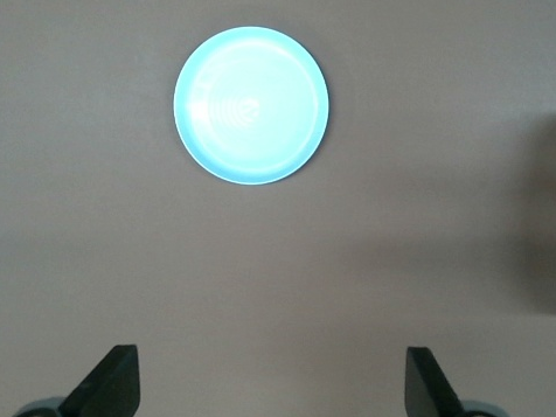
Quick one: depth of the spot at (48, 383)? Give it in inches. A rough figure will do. 25
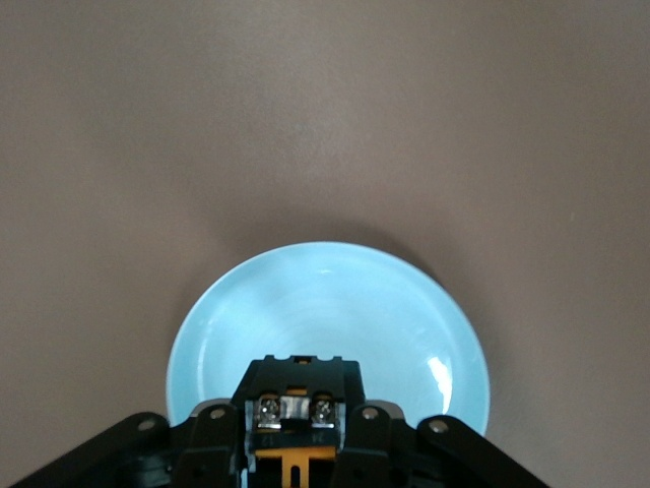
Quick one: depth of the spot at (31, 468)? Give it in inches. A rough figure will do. 10
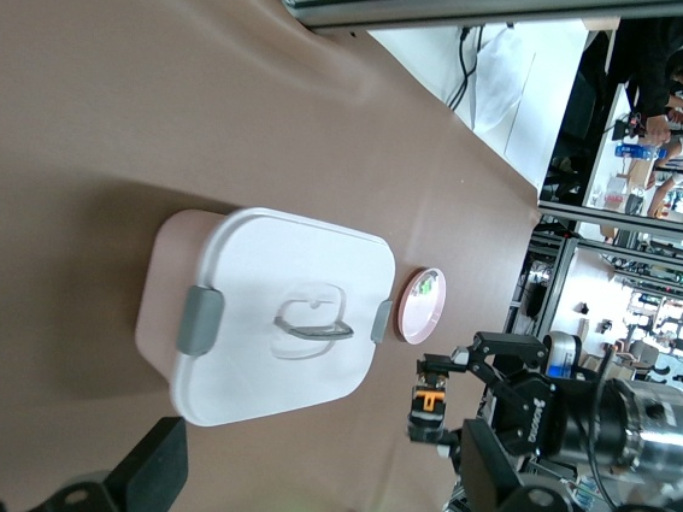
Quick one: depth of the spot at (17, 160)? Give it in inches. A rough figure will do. 17
